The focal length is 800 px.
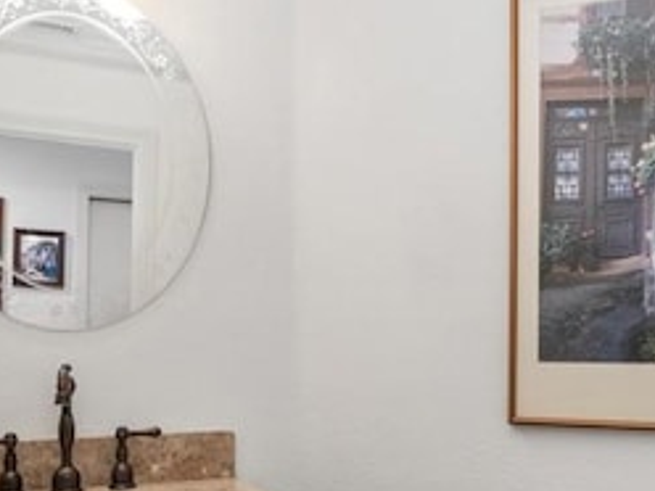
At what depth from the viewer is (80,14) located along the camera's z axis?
1870 millimetres

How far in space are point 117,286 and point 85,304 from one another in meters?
0.08

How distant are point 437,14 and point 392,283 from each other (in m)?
0.62

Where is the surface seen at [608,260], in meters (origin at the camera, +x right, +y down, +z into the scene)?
(0.58, 0.03, 1.62)

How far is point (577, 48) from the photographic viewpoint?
171 centimetres

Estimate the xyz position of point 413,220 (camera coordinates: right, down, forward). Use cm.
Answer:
(20, -5, 185)

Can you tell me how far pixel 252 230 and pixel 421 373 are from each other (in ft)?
1.77

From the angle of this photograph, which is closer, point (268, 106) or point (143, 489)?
point (143, 489)

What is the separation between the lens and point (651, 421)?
1.53 metres

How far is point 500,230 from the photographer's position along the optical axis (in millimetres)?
1749

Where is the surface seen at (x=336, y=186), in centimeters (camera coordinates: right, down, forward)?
(3, -13, 196)

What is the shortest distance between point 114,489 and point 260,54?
1082 mm

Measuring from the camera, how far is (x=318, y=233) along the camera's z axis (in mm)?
1963

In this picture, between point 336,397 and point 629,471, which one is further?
point 336,397

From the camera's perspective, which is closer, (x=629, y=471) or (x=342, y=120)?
(x=629, y=471)

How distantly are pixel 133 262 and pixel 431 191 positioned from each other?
2.29 feet

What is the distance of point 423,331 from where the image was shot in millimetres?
1805

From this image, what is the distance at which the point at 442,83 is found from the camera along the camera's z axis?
1.86 m

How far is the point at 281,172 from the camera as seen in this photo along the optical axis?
201 centimetres

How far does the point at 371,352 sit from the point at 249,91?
2.29 feet

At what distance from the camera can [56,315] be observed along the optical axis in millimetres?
1777
